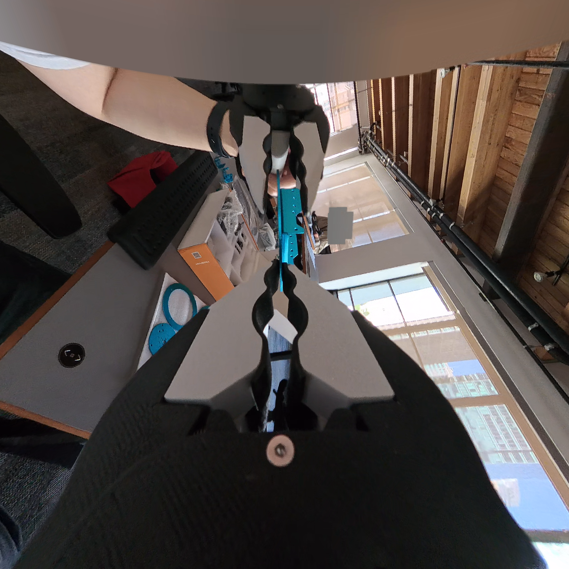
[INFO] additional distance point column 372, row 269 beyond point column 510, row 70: 2.262 m.
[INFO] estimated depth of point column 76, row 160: 1.195 m.
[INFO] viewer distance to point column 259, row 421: 0.726 m.
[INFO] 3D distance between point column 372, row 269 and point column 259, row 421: 4.645 m.
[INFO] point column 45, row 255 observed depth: 0.998 m.
